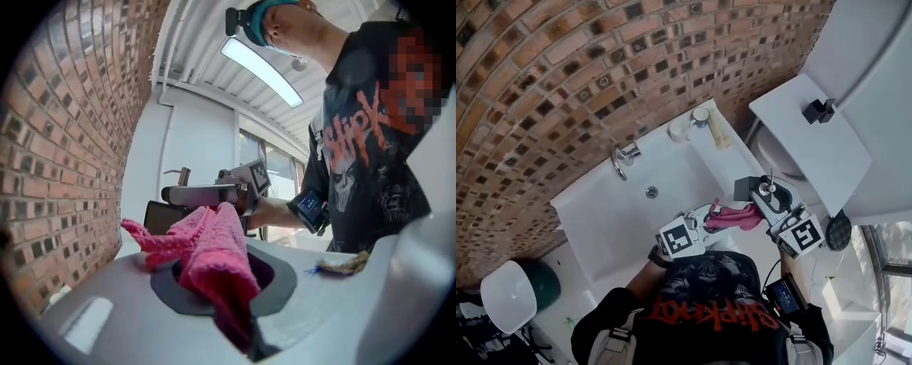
Question: Give an estimate of the distance between point column 274, row 196 and point column 231, row 152. Measure in feet. Answer in JSON.
Answer: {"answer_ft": 6}

Question: Estimate how far point column 176, row 117 lies from point column 217, row 163 in the physical scene. Measure in feet. Answer in JSON.
Answer: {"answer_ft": 3}

Question: Give the depth of point column 188, row 126 relative to the camera. Measure in feet. Answer in JSON.
Answer: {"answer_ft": 4}

Question: checking depth order, point column 231, row 152 or point column 274, row 196 nearer the camera? Answer in JSON.
Answer: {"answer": "point column 231, row 152"}

Question: I'm wondering how far point column 304, row 106 is from point column 188, row 126. Measure in feet. Answer in JSON.
Answer: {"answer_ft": 7}

